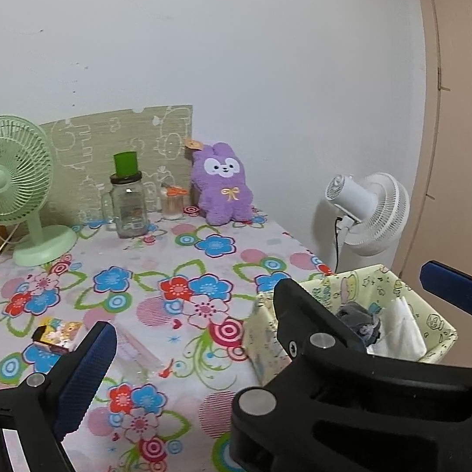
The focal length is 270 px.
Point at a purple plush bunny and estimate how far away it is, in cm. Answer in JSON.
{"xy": [218, 176], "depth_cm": 62.3}
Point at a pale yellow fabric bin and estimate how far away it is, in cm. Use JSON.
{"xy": [376, 285], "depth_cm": 31.6}
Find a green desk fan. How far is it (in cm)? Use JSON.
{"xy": [5, 158], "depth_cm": 33.9}
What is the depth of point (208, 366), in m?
0.305
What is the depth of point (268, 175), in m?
0.792
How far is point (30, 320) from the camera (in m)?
0.353
